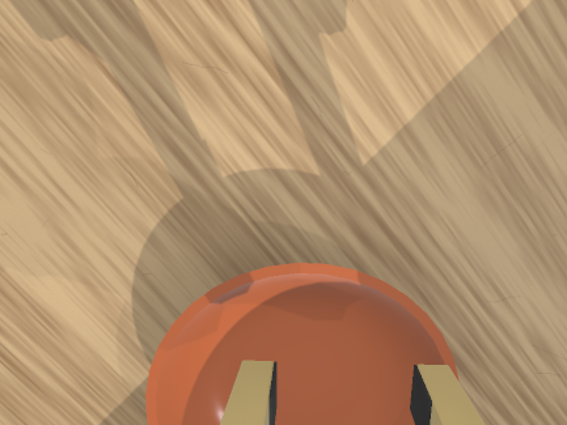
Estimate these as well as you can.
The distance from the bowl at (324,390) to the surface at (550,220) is 3.6 inches.
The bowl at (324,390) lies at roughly 5.5 inches from the camera.
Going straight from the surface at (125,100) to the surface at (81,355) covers 3.4 inches.
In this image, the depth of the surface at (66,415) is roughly 5.9 inches.
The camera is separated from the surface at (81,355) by 5.7 inches.
